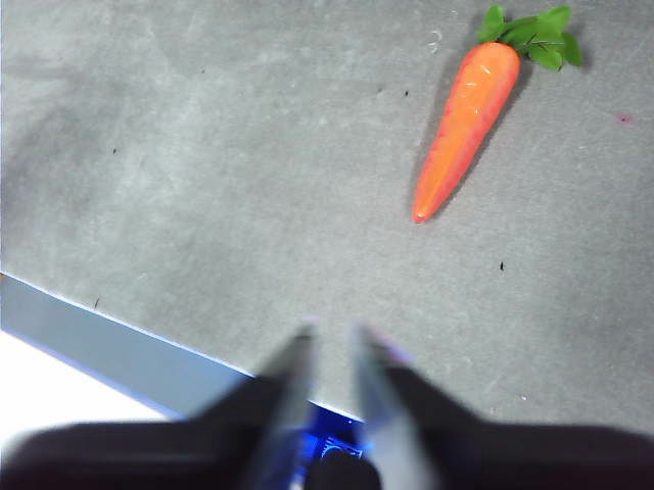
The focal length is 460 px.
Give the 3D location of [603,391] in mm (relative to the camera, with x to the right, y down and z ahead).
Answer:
(160, 89, 277)

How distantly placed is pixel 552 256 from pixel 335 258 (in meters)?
0.153

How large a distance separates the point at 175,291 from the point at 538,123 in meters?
0.318

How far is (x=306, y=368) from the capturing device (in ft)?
0.350

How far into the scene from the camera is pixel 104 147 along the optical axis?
1.565 ft

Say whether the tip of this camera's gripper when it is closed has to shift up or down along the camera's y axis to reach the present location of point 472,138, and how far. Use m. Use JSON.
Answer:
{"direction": "up", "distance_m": 0.101}

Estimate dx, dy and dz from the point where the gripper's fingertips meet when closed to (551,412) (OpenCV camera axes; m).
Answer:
(0.132, 0.077, 0.148)

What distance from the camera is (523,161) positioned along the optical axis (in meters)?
0.335

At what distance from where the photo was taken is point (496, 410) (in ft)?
0.956

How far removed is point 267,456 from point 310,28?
438 millimetres

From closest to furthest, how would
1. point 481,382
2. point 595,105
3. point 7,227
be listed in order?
point 481,382 < point 595,105 < point 7,227

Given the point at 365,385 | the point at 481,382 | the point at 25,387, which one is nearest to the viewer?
the point at 365,385

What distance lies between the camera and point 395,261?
0.342m

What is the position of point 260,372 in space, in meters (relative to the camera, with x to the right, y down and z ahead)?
(-0.016, 0.027, 0.098)

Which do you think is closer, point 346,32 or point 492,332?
point 492,332

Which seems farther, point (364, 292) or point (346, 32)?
point (346, 32)

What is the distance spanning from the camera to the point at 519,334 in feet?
0.986

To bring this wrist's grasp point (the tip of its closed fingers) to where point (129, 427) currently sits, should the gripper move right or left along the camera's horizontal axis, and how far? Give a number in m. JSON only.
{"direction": "left", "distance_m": 0.025}

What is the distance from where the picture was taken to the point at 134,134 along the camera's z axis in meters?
0.469

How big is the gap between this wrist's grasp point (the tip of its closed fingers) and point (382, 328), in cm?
20.3

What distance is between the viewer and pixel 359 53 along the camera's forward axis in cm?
41.2

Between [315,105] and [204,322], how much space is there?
0.688 feet

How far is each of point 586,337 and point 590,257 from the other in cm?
5.2

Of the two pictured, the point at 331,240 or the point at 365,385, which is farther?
the point at 331,240

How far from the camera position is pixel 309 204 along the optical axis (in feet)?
1.246

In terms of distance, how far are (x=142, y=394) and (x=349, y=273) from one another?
0.214 metres

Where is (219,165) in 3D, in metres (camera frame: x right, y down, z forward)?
(-0.106, -0.071, 0.422)
